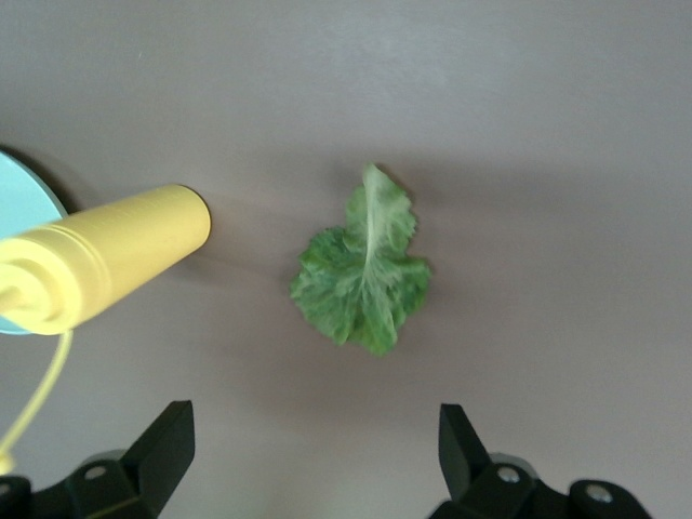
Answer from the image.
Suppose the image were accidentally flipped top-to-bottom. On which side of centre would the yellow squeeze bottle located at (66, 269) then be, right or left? left
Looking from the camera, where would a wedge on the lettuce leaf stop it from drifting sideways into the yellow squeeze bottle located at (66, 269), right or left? left
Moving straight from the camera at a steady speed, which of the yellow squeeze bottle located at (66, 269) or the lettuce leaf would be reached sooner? the yellow squeeze bottle
